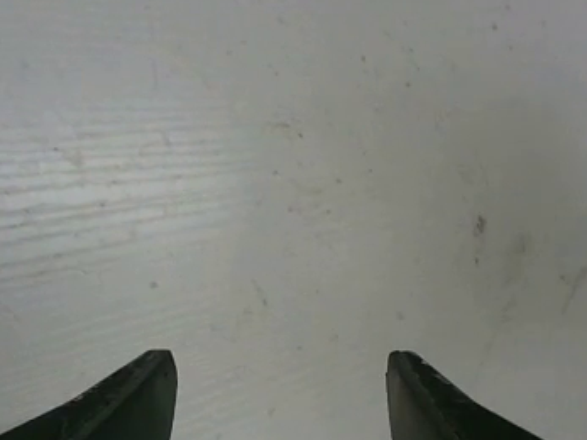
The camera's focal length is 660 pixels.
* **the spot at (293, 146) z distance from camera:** 26.7 centimeters
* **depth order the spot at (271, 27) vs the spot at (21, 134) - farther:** The spot at (271, 27)
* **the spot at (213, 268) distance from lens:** 23.7 centimeters
